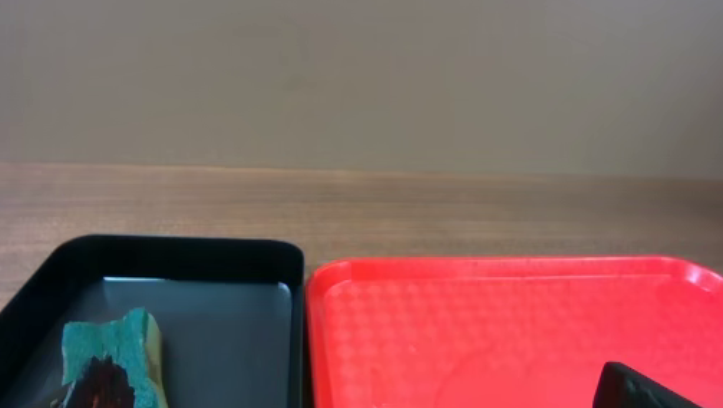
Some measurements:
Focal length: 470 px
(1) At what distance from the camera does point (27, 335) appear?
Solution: Approx. 0.295 m
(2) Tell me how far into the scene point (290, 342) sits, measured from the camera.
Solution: Approx. 0.329 m
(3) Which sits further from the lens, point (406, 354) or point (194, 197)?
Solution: Point (194, 197)
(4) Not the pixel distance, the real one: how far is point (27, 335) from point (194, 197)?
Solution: Approx. 0.239 m
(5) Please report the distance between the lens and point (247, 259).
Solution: Approx. 0.374 m
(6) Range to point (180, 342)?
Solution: Approx. 0.321 m
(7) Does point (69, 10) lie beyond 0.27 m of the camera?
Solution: Yes
